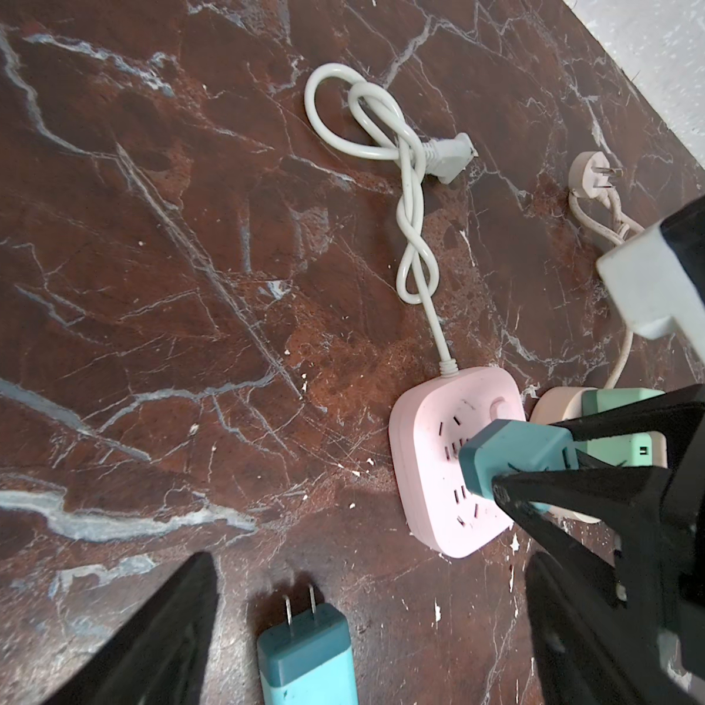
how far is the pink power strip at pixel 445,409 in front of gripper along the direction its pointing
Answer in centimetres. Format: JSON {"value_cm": 13.3}
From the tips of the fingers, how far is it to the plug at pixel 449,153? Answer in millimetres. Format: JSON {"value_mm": 241}
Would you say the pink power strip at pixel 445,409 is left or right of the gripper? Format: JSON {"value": "right"}
